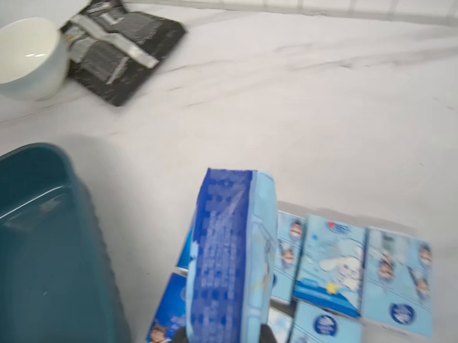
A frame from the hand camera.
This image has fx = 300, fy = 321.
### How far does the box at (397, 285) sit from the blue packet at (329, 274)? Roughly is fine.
The distance is about 0.05 m.

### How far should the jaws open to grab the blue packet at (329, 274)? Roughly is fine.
Around 0.05 m across.

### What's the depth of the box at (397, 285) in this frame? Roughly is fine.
0.24 m.

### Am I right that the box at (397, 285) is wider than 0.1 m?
No

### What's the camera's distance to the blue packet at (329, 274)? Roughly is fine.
Its depth is about 0.25 m.

